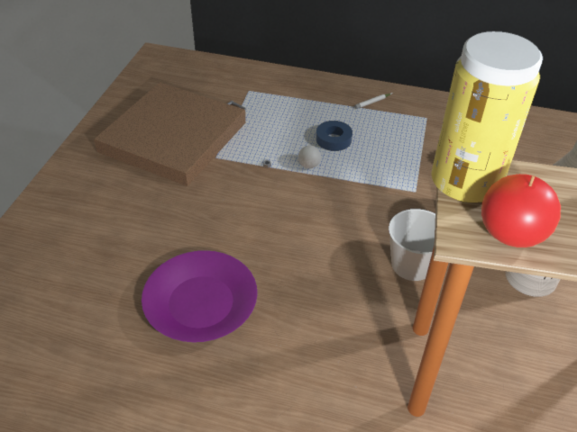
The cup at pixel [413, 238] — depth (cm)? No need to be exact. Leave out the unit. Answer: 99
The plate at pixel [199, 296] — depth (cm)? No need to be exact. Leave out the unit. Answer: 93
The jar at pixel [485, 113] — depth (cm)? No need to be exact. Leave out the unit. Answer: 56
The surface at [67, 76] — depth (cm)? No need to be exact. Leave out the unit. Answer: 271
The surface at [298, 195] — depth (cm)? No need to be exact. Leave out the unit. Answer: 109
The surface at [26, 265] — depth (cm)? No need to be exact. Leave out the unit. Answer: 97
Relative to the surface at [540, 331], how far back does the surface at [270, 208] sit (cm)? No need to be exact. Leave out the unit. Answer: 16
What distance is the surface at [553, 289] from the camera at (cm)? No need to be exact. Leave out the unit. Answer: 94
